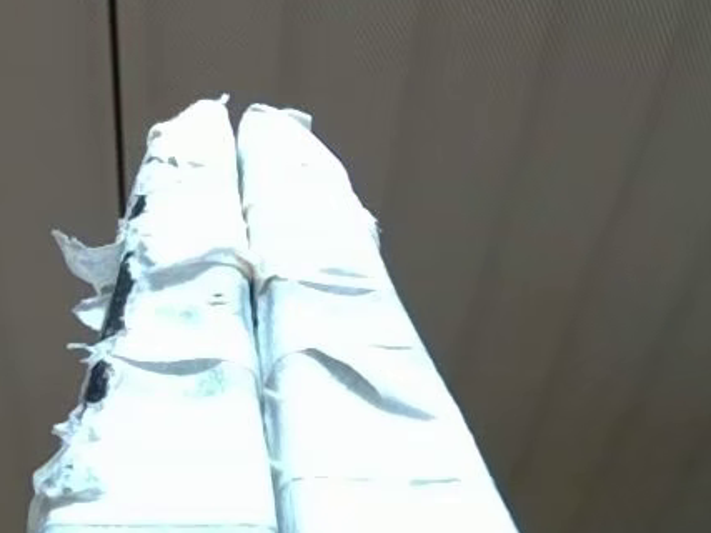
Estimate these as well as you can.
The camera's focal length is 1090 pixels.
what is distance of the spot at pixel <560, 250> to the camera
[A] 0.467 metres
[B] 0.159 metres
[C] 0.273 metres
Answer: A
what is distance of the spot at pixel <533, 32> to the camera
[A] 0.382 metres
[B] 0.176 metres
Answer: A
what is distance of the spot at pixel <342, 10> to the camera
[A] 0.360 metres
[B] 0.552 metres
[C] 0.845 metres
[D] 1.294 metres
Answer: A
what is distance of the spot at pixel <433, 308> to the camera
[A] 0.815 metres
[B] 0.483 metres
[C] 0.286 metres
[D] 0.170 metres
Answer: B
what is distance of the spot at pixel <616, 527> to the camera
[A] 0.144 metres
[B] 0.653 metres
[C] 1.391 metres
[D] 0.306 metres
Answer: B
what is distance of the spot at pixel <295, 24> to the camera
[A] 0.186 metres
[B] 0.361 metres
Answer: B
